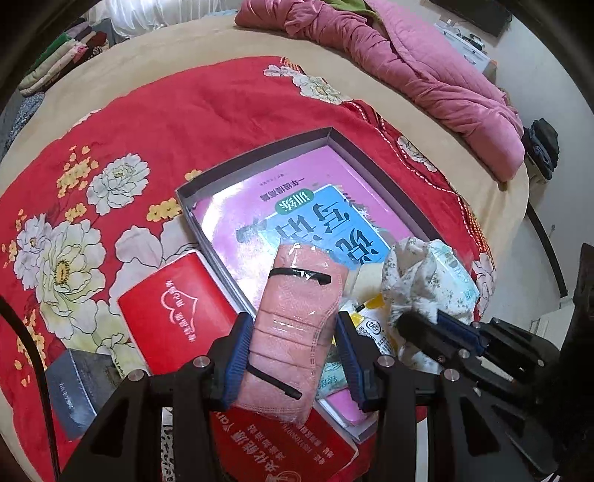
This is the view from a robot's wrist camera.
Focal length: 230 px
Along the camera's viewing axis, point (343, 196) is 27 centimetres out.
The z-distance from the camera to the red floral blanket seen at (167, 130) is 28 centimetres.
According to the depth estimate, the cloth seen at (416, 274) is 12 centimetres from the camera.
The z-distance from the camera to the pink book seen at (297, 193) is 26 centimetres.
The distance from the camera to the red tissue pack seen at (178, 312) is 12 centimetres.
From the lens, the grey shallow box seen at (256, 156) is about 25 centimetres away.
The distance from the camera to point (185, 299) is 12 centimetres.
